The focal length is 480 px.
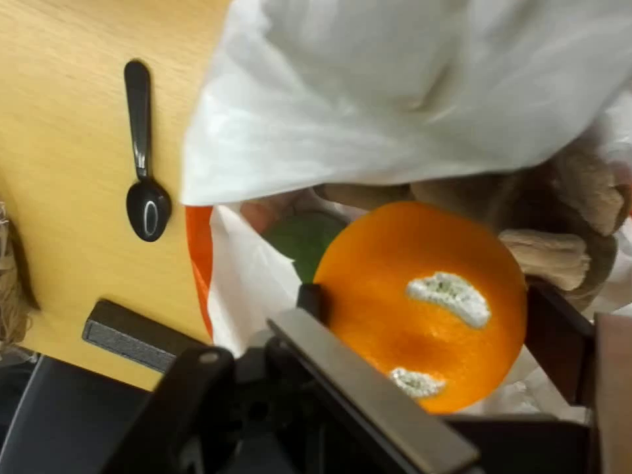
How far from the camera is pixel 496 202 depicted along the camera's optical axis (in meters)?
0.241

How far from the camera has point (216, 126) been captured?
17.2 centimetres

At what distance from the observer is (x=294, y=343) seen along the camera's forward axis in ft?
0.375

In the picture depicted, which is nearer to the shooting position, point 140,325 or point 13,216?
point 13,216

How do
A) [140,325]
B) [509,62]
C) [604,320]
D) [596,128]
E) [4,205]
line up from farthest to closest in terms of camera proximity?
[140,325]
[4,205]
[596,128]
[509,62]
[604,320]

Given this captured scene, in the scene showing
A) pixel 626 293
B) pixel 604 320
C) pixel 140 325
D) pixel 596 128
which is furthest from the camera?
pixel 140 325

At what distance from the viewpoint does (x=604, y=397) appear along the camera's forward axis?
3.52 inches

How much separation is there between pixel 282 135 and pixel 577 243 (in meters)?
0.149

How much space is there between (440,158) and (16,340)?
563 millimetres

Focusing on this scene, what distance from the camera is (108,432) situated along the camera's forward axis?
679mm

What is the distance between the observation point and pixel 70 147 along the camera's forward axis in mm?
396

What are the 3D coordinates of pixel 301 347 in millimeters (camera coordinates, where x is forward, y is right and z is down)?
(112, -3, 26)

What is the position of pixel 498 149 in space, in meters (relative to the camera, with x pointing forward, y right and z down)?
(0.160, 0.061, -0.029)

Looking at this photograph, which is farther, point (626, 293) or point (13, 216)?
point (13, 216)

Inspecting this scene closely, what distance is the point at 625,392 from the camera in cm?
9.0

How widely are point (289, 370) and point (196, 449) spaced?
0.030m

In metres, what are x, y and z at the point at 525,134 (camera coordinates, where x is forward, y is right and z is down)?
(0.156, 0.068, -0.034)

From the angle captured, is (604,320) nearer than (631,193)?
Yes

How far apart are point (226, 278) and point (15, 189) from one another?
30.9 centimetres

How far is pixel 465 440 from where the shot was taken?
0.074 m

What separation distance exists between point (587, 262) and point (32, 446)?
721 mm

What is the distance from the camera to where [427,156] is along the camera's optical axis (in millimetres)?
163

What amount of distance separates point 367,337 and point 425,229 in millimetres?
38
